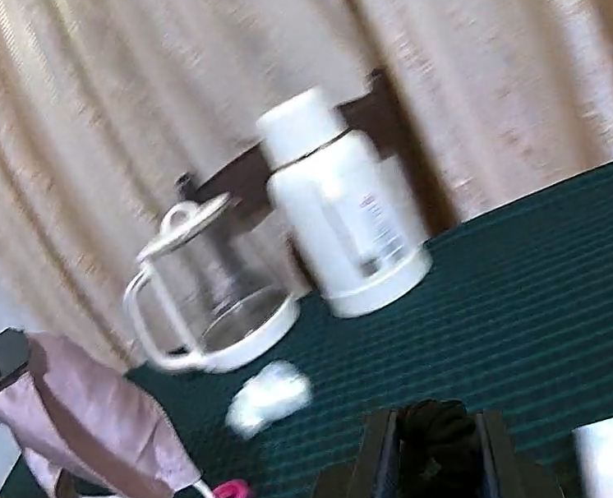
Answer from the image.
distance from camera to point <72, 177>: 80.9 centimetres
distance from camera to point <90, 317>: 96.6 centimetres
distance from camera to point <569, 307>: 37.1 centimetres
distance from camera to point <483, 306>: 44.5 centimetres
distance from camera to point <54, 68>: 72.3 centimetres
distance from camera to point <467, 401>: 34.7 centimetres
